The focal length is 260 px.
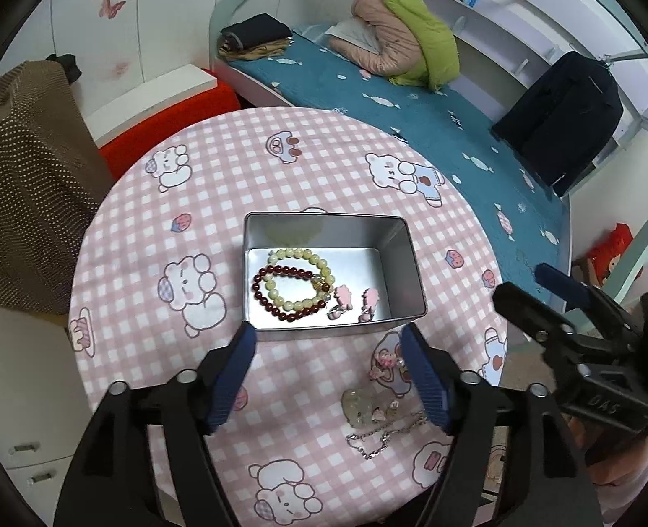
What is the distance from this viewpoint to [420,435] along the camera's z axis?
213 mm

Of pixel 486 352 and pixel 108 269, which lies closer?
pixel 108 269

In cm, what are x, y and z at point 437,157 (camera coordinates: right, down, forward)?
(42.4, -39.5, 84.4)

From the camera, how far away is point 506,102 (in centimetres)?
106.2

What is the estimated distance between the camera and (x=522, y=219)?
2.744 feet

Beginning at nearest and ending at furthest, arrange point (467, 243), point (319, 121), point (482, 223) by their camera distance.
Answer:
point (467, 243)
point (319, 121)
point (482, 223)

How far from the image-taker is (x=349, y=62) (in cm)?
106.5

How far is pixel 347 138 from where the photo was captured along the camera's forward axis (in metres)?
0.357

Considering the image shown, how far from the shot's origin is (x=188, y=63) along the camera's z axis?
88.0 cm

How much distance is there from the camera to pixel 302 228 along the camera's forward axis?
0.749 feet

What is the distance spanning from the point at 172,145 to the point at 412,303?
35.9 centimetres

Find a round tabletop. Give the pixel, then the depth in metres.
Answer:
(131, 258), 0.221 metres

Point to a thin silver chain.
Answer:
[384,437]

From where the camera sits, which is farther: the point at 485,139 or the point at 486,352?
the point at 485,139

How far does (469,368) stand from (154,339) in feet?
1.119

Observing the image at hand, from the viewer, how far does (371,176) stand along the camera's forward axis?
0.334 meters

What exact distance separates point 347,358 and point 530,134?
151.2cm

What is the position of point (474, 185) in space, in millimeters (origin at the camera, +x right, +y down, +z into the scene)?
(577, -299, 835)

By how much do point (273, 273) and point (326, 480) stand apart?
213 mm

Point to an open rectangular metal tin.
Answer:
[406,258]

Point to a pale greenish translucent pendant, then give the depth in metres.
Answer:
[360, 407], 0.216 metres
